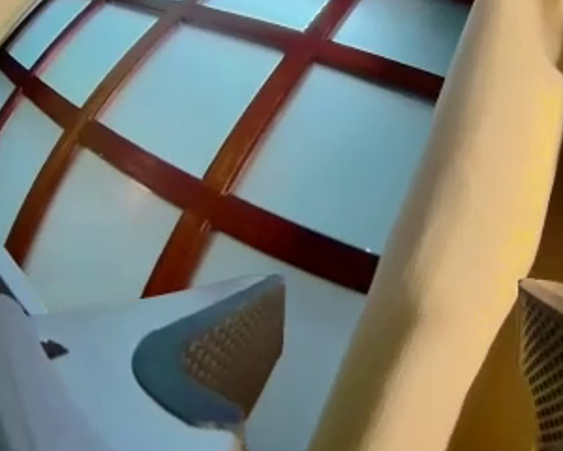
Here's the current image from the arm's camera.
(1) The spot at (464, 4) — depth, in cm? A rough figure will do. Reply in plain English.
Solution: Along the camera's viewing axis, the spot at (464, 4) is 32cm out.
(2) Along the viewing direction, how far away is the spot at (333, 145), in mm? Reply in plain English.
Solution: The distance between the lens and the spot at (333, 145) is 334mm.
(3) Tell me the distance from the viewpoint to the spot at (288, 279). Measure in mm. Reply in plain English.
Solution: Relative to the camera, the spot at (288, 279) sits at a depth of 320mm.
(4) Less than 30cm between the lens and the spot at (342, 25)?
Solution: no
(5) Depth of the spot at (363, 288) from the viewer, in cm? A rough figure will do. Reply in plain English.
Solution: The distance from the camera to the spot at (363, 288) is 30cm.
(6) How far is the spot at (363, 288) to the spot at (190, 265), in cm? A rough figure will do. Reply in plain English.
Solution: Straight-line distance, the spot at (363, 288) to the spot at (190, 265): 19cm.
